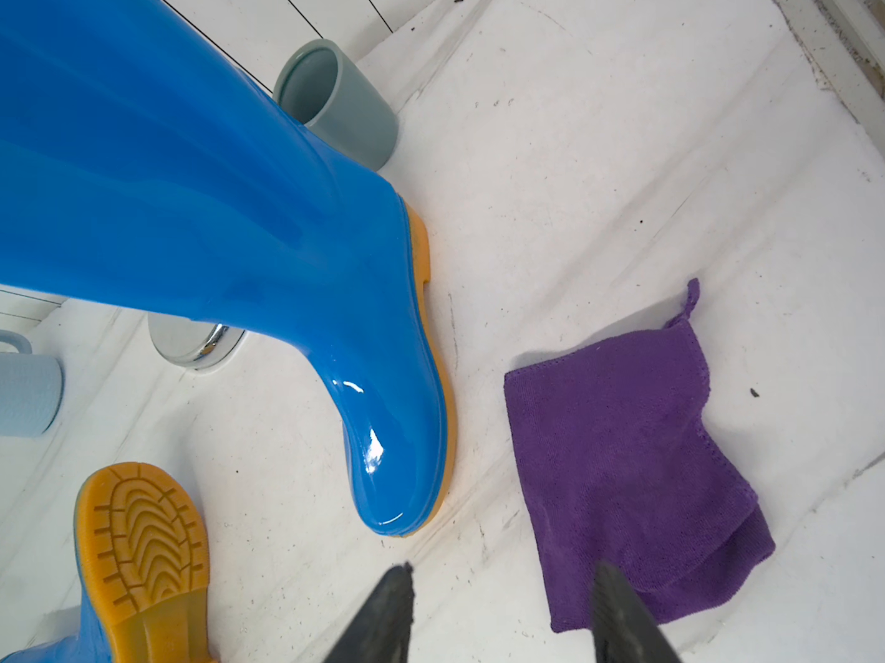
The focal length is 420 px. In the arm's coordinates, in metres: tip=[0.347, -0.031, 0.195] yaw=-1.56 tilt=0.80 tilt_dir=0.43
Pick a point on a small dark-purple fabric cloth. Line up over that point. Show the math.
Small dark-purple fabric cloth: at (638, 498)
Where the gripper would land: (607, 519)
Offset right in the image ≈ 0.016 m
Offset up in the image ≈ 0.010 m
Image right, in the arm's axes = (cos(yaw), sin(yaw)) = (cos(-1.56), sin(-1.56)) = (0.011, -1.000)
Image up, in the arm's axes = (-sin(yaw), cos(yaw)) = (1.000, 0.011)
Move = offset right × image right + offset up × image up = 0.016 × (0.011, -1.000) + 0.010 × (1.000, 0.011) = (0.010, -0.016) m
Goal = tip + move = (0.347, -0.031) + (0.010, -0.016) = (0.357, -0.047) m
Length of the move = √(0.010² + (-0.016)²) = 0.019 m
Already lined up (within 0.02 m)? 0.019 < 0.02, so yes
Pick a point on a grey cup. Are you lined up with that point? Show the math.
Grey cup: at (352, 116)
Where the gripper would land: (607, 519)
Offset right in the image ≈ -0.178 m
Offset up in the image ≈ 0.273 m
Image right, in the arm's axes = (cos(yaw), sin(yaw)) = (cos(-1.56), sin(-1.56)) = (0.011, -1.000)
Image up, in the arm's axes = (-sin(yaw), cos(yaw)) = (1.000, 0.011)
Move = offset right × image right + offset up × image up = -0.178 × (0.011, -1.000) + 0.273 × (1.000, 0.011) = (0.271, 0.181) m
Goal = tip + move = (0.347, -0.031) + (0.271, 0.181) = (0.618, 0.150) m
Length of the move = √(0.271² + 0.181²) = 0.326 m
Lined up (within 0.02 m)? 0.326 ≥ 0.02, so no
